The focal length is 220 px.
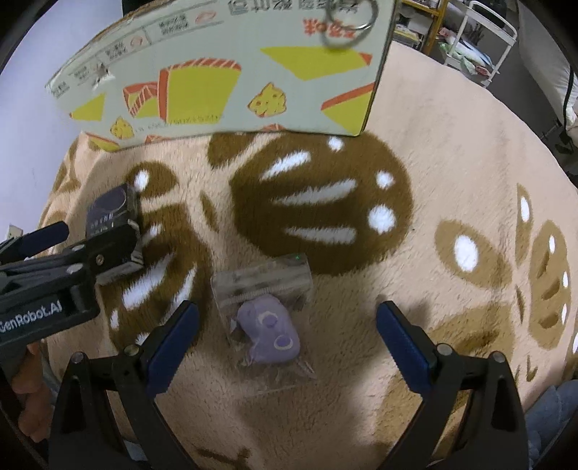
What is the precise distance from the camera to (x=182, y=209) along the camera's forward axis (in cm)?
13.6

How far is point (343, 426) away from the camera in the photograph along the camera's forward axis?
0.330 feet

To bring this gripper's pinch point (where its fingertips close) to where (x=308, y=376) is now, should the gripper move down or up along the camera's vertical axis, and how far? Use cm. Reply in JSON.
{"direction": "down", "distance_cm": 4.2}

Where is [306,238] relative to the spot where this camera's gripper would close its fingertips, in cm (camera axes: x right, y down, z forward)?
(1.0, -3.8, 0.2)

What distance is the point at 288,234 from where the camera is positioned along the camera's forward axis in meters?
0.13

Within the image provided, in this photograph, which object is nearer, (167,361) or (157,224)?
(167,361)

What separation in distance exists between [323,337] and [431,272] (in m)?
0.08

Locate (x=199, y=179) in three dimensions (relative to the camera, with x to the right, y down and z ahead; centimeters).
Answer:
(-6.1, -4.1, 14.0)

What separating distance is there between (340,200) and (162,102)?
0.14 m

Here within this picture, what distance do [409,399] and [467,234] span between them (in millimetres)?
123

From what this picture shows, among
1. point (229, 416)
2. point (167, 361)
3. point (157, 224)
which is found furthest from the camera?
point (157, 224)

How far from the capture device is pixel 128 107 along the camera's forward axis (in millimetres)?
107

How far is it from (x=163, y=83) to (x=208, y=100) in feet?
0.11

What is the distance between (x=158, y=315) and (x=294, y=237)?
0.10 metres

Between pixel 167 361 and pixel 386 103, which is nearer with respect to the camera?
pixel 167 361

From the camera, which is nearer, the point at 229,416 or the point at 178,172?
the point at 229,416

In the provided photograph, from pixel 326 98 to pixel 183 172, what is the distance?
4.28 inches

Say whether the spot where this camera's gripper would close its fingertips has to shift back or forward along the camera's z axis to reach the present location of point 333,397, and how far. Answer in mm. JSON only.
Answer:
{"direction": "back", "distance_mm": 23}

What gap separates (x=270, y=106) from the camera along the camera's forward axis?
120mm

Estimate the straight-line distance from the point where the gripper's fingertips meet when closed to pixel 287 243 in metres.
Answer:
0.04

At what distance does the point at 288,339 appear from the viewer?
0.11 meters

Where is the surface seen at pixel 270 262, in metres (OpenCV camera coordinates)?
(-0.010, 0.013, 0.129)

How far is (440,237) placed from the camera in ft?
0.41

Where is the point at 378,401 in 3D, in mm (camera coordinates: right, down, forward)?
(57, 101, 104)

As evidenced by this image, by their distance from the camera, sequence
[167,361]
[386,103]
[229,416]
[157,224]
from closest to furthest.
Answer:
1. [167,361]
2. [229,416]
3. [157,224]
4. [386,103]

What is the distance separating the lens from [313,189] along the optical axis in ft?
0.45

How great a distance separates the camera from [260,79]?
10.0 cm
